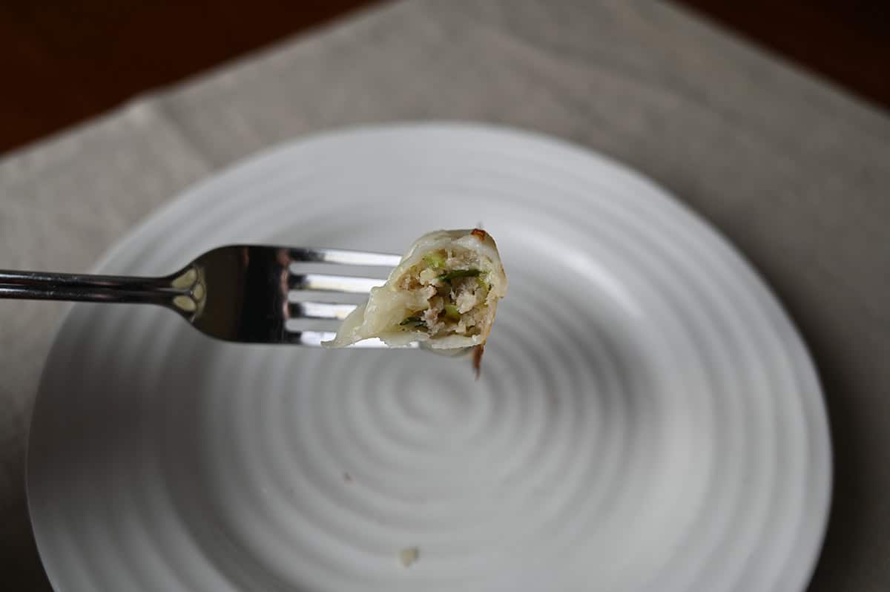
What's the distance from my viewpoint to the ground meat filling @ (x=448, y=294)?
Roughly 299 millimetres.
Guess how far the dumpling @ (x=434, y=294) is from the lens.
Roughly 299 millimetres.
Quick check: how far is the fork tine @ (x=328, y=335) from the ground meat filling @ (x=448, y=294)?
Roughly 36 millimetres.
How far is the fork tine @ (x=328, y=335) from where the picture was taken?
Roughly 312 millimetres.
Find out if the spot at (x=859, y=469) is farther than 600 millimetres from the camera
No.
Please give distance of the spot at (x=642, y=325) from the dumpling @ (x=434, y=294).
Roughly 63 millimetres.
